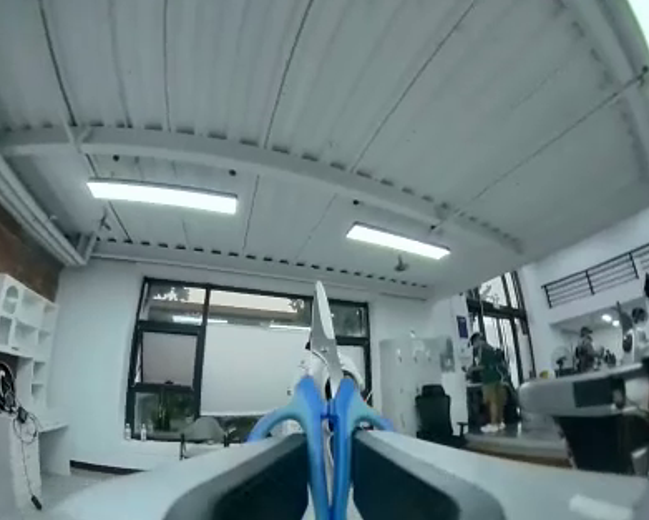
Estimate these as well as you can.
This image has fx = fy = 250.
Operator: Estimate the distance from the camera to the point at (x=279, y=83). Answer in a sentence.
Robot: The z-distance from the camera to the point at (x=279, y=83) is 1.45 m.
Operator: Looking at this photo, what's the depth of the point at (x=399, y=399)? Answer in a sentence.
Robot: In camera coordinates, the point at (x=399, y=399) has a depth of 2.98 m.
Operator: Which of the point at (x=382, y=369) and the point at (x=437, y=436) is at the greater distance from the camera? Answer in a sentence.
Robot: Given the point at (x=382, y=369) and the point at (x=437, y=436), the farther one from the lens is the point at (x=382, y=369).
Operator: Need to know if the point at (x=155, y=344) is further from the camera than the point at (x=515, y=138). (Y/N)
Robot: Y.
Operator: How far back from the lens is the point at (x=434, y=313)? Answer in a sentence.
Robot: The picture puts the point at (x=434, y=313) at a depth of 4.48 m.
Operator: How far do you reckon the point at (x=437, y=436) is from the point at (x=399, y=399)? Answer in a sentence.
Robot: The real-world distance between the point at (x=437, y=436) and the point at (x=399, y=399) is approximately 0.71 m.
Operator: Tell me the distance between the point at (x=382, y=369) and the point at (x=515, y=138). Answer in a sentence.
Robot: Going straight from the point at (x=382, y=369) to the point at (x=515, y=138) covers 3.26 m.
